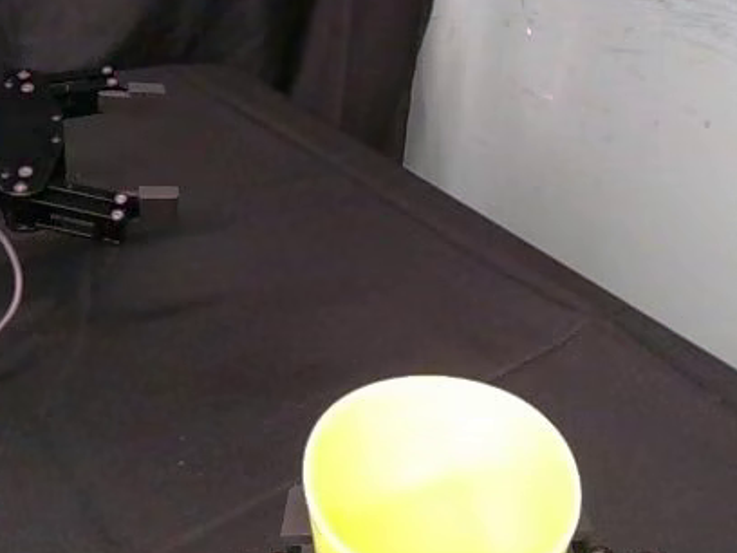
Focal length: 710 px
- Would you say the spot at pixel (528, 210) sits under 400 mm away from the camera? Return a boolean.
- false
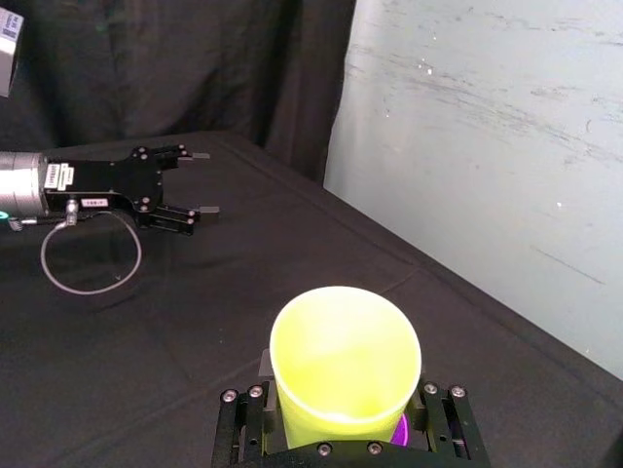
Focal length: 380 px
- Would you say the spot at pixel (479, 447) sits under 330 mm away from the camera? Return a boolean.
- true
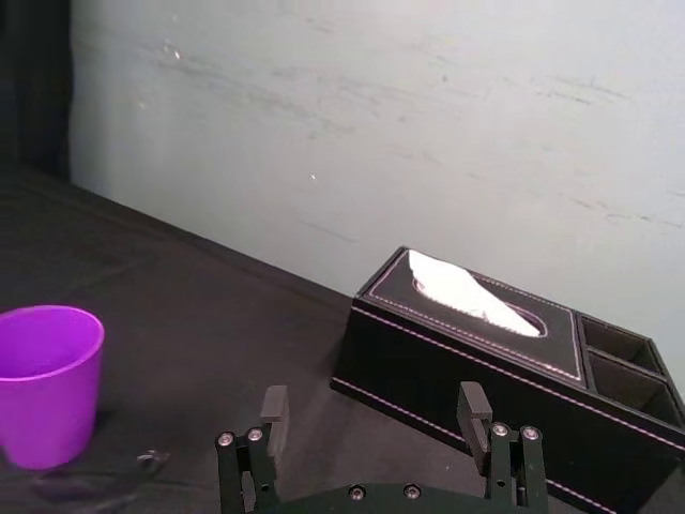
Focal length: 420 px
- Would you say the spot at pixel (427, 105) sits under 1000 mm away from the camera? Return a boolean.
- true
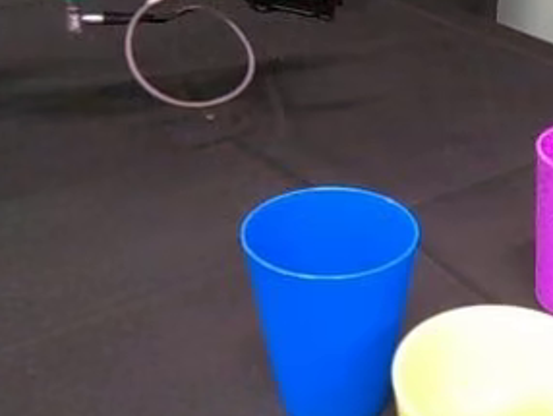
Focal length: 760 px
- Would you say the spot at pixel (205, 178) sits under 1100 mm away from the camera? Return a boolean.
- true
